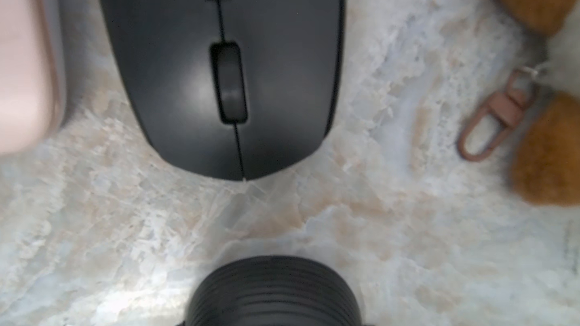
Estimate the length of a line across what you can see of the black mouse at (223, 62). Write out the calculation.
True size ≈ 5.4 cm
Edge pixels: (117, 62), (341, 62)
Size in the image = 341 − 117 = 224 px
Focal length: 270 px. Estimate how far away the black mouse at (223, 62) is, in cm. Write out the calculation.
Depth = focal length × true size ÷ size in the image = 270 × 5.4 ÷ 224 = 6.5 cm
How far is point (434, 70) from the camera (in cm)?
8.8
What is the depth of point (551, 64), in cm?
8.0
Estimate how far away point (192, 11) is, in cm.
6.0
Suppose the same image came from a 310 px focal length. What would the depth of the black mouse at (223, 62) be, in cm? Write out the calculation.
Depth = focal length × true size ÷ size in the image = 310 × 5.4 ÷ 224 = 7.5 cm
